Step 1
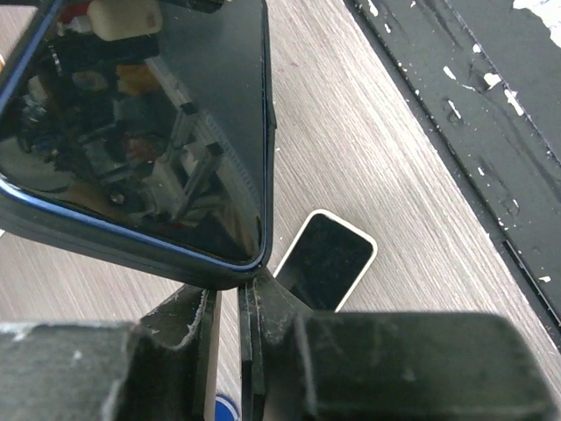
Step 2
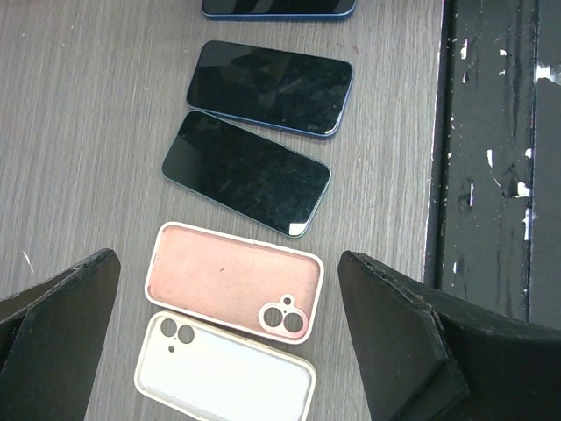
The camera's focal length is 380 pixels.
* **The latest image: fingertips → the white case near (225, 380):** 214 mm
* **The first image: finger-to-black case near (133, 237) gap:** 69 mm
